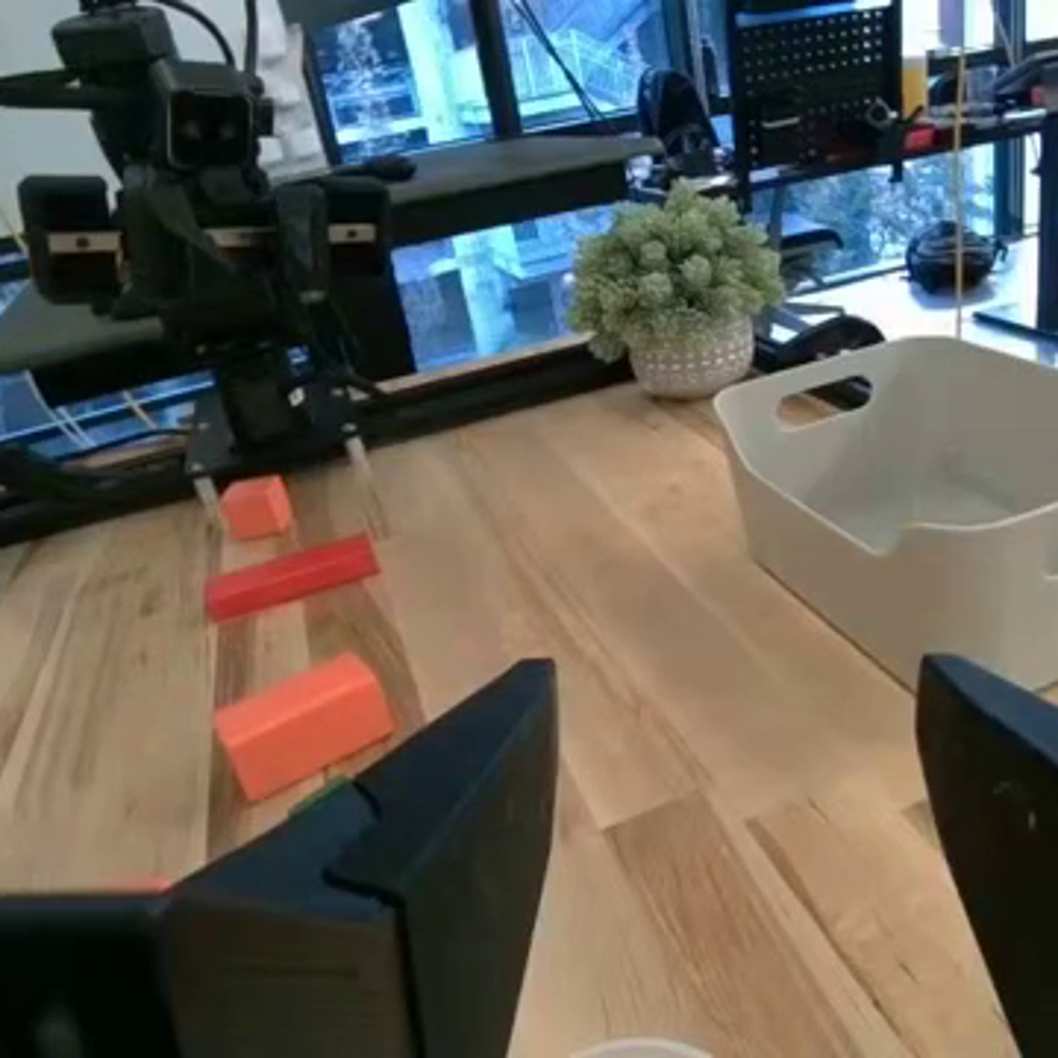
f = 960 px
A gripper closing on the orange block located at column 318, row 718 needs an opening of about 1.5 inches.
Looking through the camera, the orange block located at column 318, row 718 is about 14.7 inches away.
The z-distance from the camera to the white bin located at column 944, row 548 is 12.6 inches.
